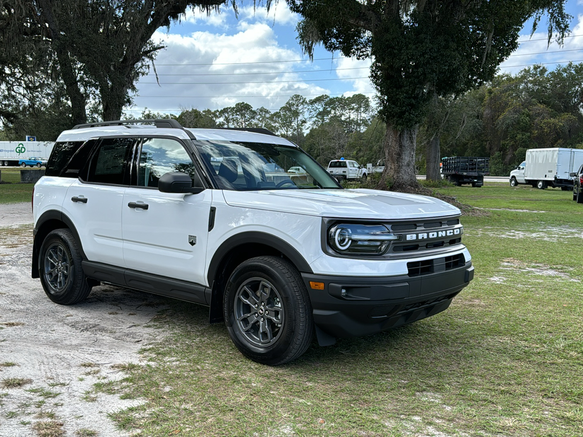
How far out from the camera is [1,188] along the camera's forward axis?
28.2 m

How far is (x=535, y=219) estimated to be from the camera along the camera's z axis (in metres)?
16.4

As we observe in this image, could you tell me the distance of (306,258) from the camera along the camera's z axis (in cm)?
397

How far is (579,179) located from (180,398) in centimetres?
2367

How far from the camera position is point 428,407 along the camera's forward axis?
360 centimetres

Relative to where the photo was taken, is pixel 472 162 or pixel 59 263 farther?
pixel 472 162

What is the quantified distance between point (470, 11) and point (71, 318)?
1615 cm

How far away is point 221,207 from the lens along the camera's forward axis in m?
4.49

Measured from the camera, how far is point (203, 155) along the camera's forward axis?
192 inches

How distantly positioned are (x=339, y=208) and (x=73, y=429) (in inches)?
88.3

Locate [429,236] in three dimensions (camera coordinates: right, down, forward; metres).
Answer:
(1.06, 0.14, 4.31)

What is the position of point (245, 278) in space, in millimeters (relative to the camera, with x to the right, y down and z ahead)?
(-361, 470, 4312)

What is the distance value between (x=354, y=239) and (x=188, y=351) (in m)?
1.72

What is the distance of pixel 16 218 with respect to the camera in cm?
1451

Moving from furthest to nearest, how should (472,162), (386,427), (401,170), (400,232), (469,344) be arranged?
(472,162) > (401,170) > (469,344) > (400,232) > (386,427)

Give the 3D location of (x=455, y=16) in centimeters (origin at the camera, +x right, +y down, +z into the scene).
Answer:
(517, -636, 1765)

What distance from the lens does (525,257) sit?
9560 millimetres

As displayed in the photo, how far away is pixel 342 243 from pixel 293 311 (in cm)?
61

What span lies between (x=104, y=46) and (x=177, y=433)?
70.0ft

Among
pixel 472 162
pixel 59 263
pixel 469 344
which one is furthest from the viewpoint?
pixel 472 162

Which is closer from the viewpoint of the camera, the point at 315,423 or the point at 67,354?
the point at 315,423

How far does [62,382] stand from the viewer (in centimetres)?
382

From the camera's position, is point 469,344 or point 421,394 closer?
point 421,394
